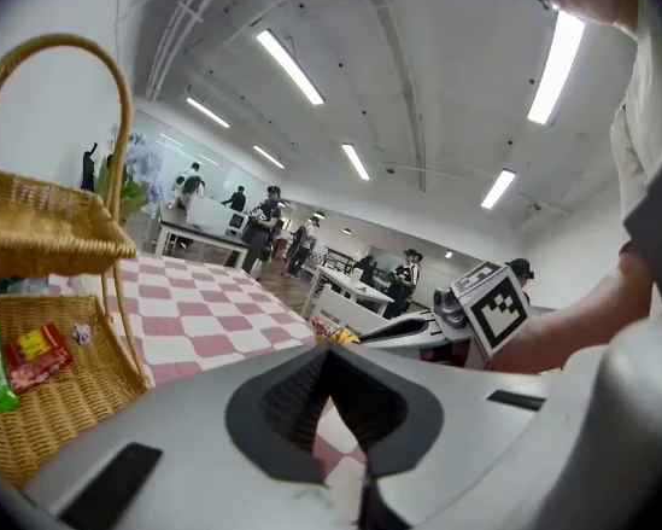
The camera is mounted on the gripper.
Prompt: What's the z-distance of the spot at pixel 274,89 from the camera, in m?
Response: 2.622 m.

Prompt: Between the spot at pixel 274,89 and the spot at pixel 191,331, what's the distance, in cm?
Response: 435.6 cm.

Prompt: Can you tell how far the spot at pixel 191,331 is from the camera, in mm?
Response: 311 mm.

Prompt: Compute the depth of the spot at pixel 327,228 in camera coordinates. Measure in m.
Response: 5.669 m.

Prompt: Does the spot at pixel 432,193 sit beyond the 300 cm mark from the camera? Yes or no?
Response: Yes.

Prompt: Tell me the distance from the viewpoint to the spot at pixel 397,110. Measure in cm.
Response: 228.7 cm.

